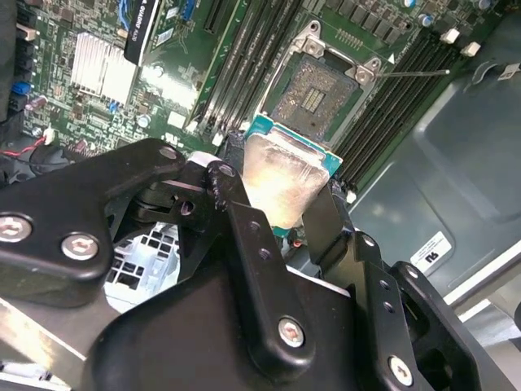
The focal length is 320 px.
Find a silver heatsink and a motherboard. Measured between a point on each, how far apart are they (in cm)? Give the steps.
Silver heatsink: pixel (102, 72), depth ≈ 24.6 cm
Motherboard: pixel (120, 72), depth ≈ 24.7 cm
Difference across the image ≈ 1.4 cm
Depth difference = 24.7 - 24.6 = 0.1 cm
Straight-line distance = sqrt(difference across the image^2 + depth difference^2) = sqrt(1.4^2 + 0.1^2) = 1.4 cm
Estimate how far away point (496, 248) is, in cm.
17.0
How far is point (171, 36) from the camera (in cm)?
21.6
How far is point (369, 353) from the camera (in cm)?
6.9
